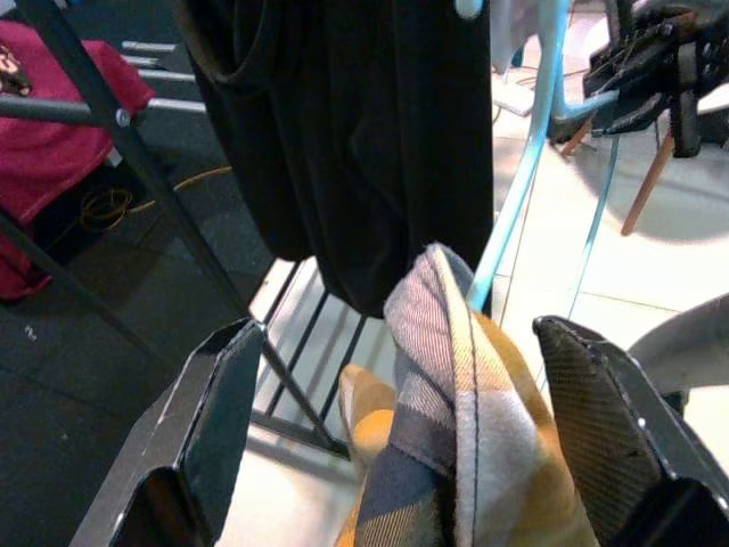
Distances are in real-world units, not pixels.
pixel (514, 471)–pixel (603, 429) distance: 2.1 centimeters
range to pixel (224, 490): 8.0 centimeters
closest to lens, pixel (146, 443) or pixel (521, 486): pixel (146, 443)
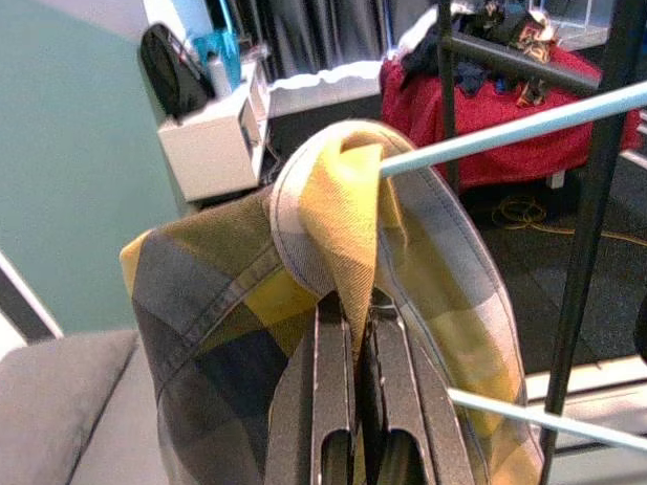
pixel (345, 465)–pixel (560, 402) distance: 56.0 centimeters
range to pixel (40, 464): 62.9 centimeters
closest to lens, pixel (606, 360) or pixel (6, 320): pixel (6, 320)
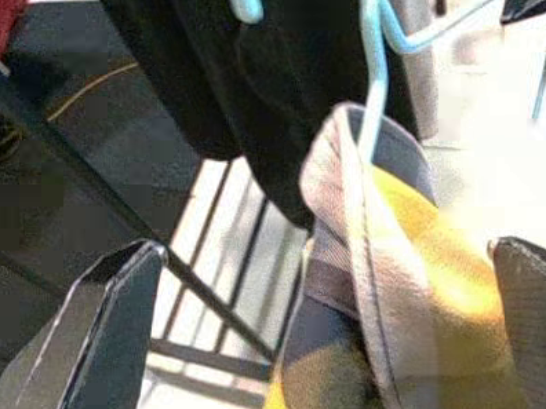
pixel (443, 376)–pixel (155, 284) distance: 5.6 centimeters
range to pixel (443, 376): 10.4 centimeters
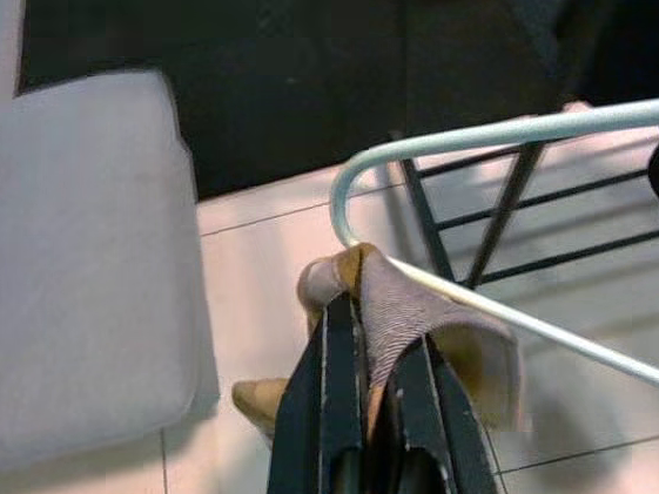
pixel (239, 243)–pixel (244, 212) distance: 7.0 centimeters
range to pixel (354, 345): 8.2 centimeters
